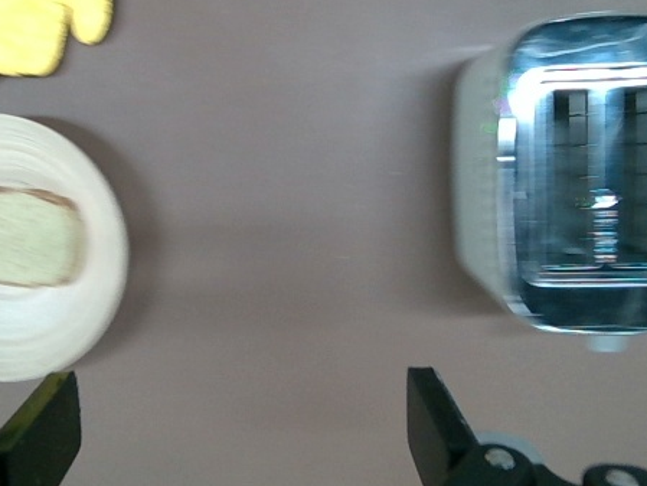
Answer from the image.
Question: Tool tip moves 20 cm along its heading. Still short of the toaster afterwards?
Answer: Yes

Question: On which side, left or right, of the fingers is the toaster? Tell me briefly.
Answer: To bring the tool in line with the toaster, nudge it right.

